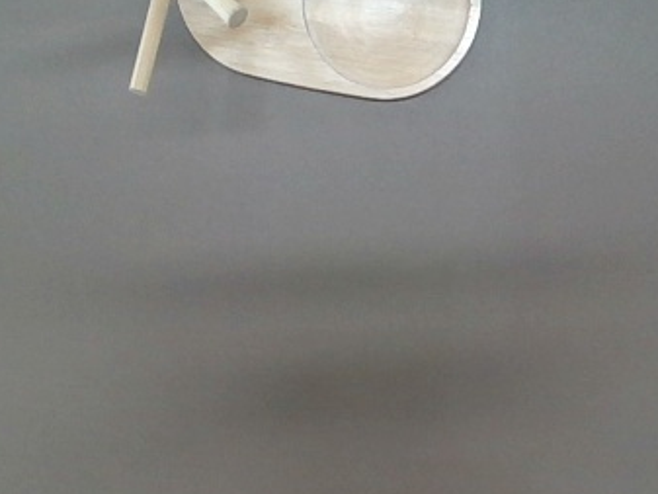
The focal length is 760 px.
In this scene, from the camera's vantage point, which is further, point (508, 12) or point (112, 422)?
point (112, 422)

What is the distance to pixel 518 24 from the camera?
0.550 m

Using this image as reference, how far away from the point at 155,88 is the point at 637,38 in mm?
358

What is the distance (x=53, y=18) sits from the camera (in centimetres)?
57.5

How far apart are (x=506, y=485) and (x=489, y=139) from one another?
0.931ft

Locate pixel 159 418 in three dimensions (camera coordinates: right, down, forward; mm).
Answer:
(-139, 142, 626)

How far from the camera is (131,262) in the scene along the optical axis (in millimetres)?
604

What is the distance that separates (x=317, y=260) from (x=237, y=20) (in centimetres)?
31.1

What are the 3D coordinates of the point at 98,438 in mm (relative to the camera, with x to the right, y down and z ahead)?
(-191, 159, 633)

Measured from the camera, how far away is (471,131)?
22.29 inches

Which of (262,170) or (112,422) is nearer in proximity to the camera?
(262,170)

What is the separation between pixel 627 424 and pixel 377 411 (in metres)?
0.204

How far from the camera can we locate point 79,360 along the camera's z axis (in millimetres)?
621

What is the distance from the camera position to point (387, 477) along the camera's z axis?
0.621 meters

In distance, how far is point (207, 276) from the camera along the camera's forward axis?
23.68 inches

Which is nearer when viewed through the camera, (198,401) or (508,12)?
(508,12)

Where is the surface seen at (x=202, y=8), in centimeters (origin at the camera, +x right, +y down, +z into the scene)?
(-9.1, -17.2, 56.1)

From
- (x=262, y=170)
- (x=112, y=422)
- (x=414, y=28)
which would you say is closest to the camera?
(x=414, y=28)

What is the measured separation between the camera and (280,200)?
1.924 feet

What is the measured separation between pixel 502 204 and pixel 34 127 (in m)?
0.361

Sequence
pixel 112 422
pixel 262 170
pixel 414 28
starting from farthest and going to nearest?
pixel 112 422
pixel 262 170
pixel 414 28

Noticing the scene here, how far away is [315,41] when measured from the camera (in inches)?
21.96

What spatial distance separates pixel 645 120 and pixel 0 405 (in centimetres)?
56.0
